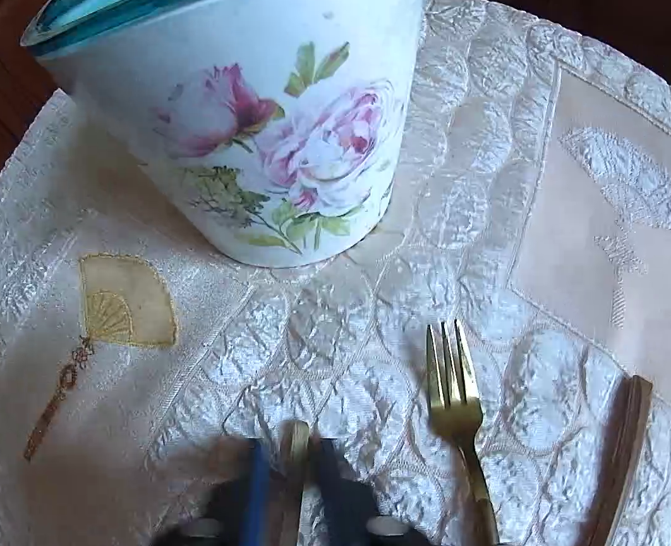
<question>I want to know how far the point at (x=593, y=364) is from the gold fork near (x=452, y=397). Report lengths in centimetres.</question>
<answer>5.9</answer>
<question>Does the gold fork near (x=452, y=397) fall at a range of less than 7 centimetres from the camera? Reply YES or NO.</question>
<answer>NO</answer>
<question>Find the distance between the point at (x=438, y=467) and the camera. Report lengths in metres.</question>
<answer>0.106</answer>
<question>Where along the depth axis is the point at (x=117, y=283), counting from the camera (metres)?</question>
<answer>0.154</answer>
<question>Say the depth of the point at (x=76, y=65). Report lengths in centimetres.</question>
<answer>6.3</answer>
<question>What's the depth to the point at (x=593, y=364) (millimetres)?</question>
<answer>118</answer>
